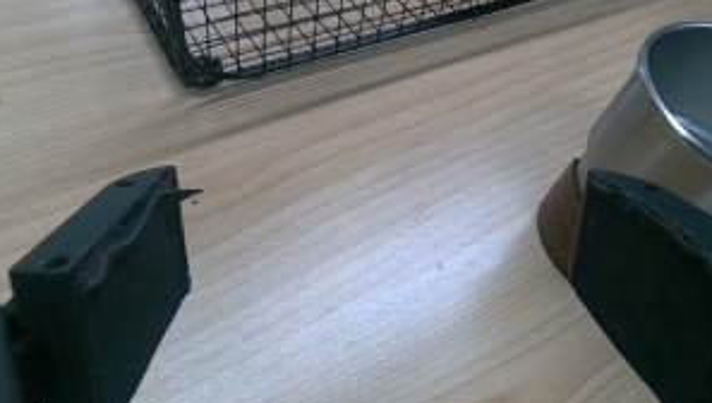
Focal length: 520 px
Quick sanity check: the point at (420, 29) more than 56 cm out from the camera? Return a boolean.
False
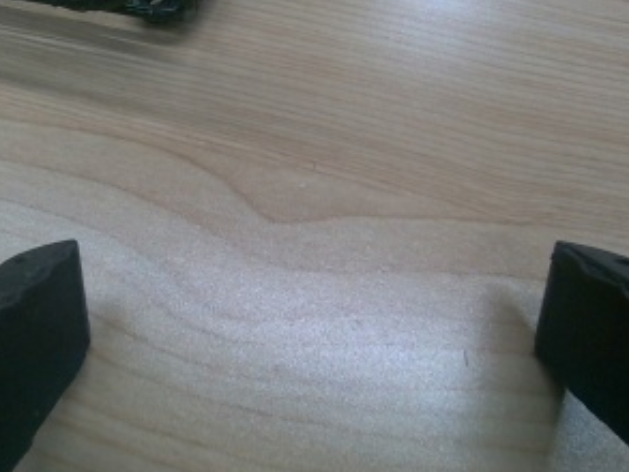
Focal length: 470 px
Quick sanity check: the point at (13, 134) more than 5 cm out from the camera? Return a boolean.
True
